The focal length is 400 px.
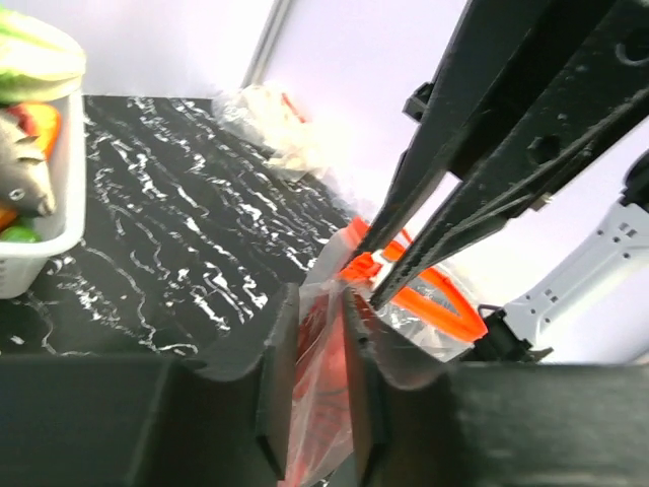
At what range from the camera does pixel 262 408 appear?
3.30 inches

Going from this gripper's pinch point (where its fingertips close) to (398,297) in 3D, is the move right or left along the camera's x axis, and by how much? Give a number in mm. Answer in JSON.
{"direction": "right", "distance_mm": 35}

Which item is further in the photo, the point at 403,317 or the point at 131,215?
the point at 131,215

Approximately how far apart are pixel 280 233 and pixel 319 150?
28.4 centimetres

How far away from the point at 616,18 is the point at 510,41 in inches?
1.00

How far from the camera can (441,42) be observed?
0.739 metres

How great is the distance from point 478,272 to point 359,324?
2.066ft

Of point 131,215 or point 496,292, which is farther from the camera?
point 496,292

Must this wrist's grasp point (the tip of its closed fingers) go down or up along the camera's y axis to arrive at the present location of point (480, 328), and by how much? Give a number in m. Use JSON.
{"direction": "down", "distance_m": 0.024}

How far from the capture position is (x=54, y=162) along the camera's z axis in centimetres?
42.6

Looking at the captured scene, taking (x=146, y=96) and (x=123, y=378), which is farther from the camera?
(x=146, y=96)

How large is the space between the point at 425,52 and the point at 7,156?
2.279 ft

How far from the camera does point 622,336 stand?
2.375 feet

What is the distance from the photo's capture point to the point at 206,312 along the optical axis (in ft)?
1.552

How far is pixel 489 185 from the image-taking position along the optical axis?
131mm

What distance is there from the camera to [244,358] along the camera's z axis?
82 millimetres

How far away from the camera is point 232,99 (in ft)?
2.880

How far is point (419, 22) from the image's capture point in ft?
2.463

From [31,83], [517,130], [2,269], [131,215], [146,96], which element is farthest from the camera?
[146,96]

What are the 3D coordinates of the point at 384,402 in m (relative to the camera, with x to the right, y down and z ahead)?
(0.009, 0.024, 0.061)

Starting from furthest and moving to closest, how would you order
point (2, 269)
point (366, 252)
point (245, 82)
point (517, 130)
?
point (245, 82)
point (2, 269)
point (366, 252)
point (517, 130)

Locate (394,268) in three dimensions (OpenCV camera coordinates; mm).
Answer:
(26, 8, 149)

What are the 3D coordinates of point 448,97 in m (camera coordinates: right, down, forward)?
(0.041, -0.050, 0.131)

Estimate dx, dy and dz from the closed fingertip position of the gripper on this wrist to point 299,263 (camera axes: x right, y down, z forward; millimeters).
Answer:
(-40, 6, 485)

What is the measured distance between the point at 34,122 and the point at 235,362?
49.5 cm

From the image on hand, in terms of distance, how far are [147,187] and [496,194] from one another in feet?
1.855

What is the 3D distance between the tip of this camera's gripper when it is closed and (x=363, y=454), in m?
0.072
